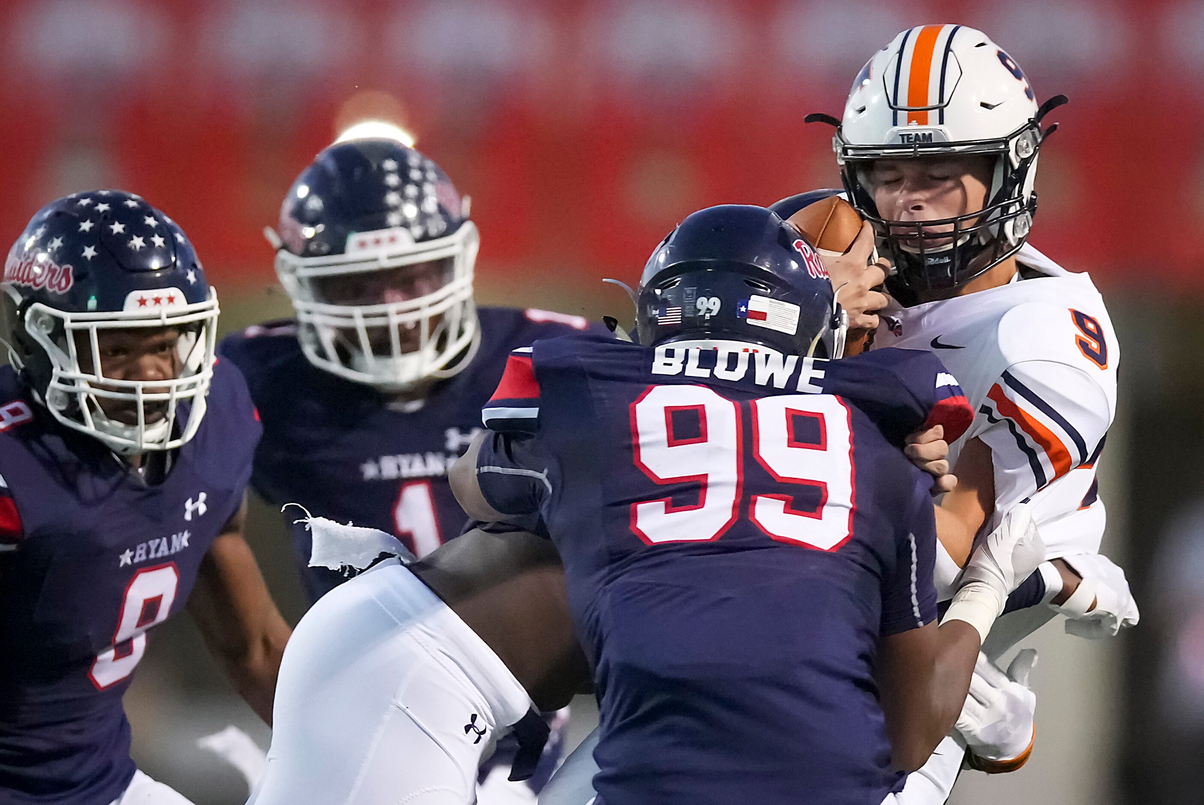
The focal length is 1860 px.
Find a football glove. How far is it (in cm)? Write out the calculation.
Pixel: (999, 715)
Opposite edges: (990, 773), (1021, 651)
Apparent size = √((1021 - 990)² + (773 - 651)²) = 126 px
Actual size ≈ 14.0 cm
Distance from the camera = focal length × actual size / apparent size = 1860 × 14.0 / 126 = 206.7 cm
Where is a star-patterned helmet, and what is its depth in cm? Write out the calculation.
Pixel: (378, 266)
Opposite edges: (349, 141), (409, 386)
Apparent size = √((409 - 349)² + (386 - 141)²) = 252 px
Actual size ≈ 30.7 cm
Distance from the camera = focal length × actual size / apparent size = 1860 × 30.7 / 252 = 226.6 cm
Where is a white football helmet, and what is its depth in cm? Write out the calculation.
Pixel: (944, 121)
Opposite edges: (932, 25), (956, 285)
Apparent size = √((956 - 932)² + (285 - 25)²) = 261 px
Actual size ≈ 29.2 cm
Distance from the camera = focal length × actual size / apparent size = 1860 × 29.2 / 261 = 208.1 cm
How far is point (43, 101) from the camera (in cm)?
287.4
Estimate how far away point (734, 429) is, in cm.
161.9
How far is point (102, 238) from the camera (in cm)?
209.0
